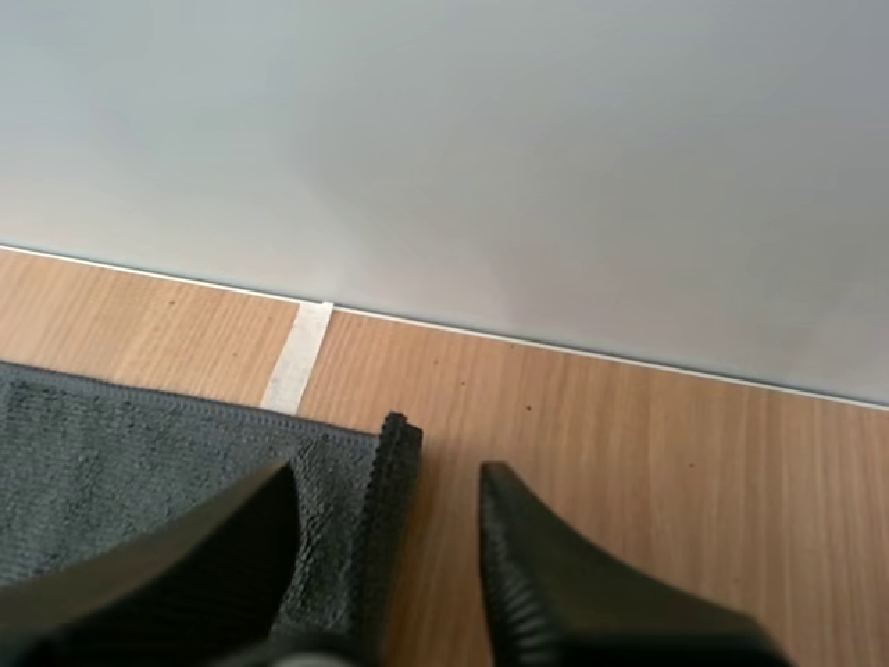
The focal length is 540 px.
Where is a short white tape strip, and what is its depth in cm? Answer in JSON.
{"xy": [299, 355], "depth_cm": 16.7}
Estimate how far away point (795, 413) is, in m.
0.143
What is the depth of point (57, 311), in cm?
18.3
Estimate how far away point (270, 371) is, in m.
0.166
